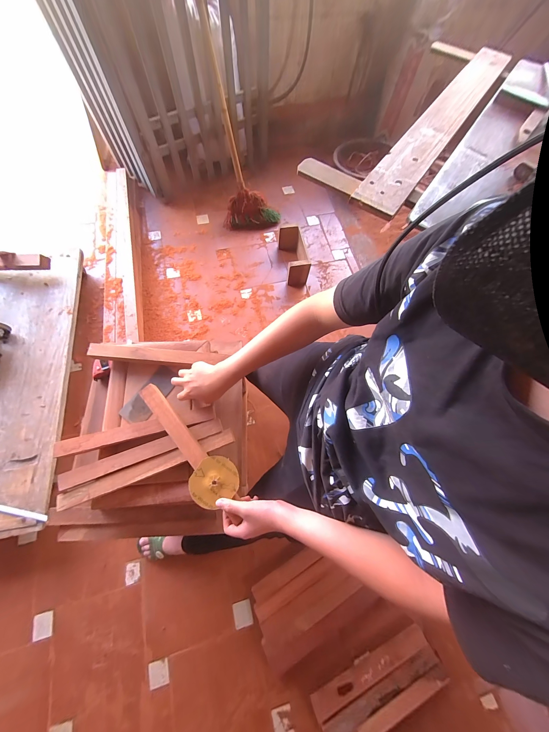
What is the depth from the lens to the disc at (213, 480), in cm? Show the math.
Edges: (213, 455), (213, 510)
Actual size across the view ≈ 10.6 cm
Size in pixels = 510 - 455 = 55 px
Focal length ≈ 240 px
Depth = focal length · actual size / size in pixels = 240 · 10.6 / 55 = 46.3 cm
